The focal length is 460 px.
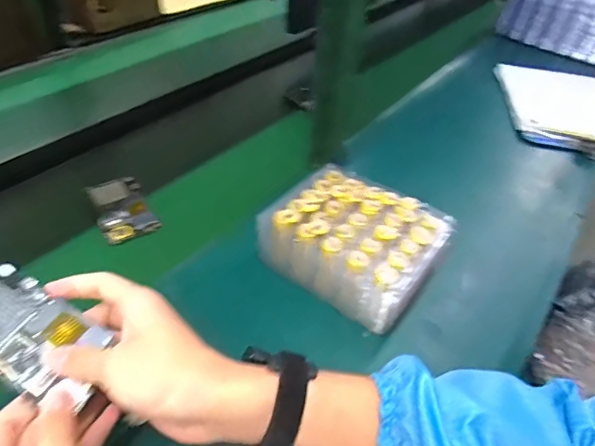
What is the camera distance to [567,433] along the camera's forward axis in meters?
0.293

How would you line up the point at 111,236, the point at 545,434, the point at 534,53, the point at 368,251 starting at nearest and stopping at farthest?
the point at 545,434 → the point at 368,251 → the point at 111,236 → the point at 534,53

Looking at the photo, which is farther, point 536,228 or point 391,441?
point 536,228

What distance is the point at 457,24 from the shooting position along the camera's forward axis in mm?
1375

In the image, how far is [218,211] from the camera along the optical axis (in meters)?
0.697

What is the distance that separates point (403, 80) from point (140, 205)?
121.7 centimetres

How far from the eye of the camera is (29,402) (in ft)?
1.028

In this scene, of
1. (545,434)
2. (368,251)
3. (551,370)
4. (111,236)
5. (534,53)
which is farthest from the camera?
(534,53)

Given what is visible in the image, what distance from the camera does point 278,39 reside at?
0.947 metres

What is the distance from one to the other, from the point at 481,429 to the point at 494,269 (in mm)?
328

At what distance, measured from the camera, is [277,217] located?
1.621 feet

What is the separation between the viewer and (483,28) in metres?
1.333

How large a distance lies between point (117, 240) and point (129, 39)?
69.1 centimetres

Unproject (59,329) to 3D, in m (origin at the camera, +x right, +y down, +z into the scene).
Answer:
(-0.177, 0.079, 0.339)

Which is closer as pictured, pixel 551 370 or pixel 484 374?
pixel 484 374

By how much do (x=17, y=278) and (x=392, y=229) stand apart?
35.0 cm

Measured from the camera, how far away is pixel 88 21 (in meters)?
1.028

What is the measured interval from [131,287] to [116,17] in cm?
93.3

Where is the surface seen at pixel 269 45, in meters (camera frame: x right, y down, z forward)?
(-0.058, -0.371, 0.950)

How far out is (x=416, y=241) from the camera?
18.88 inches

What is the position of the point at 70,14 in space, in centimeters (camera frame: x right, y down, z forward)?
(-50.6, -46.7, 101.9)

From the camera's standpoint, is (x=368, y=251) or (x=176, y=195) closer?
(x=368, y=251)

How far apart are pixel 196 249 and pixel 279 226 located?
23.9 cm
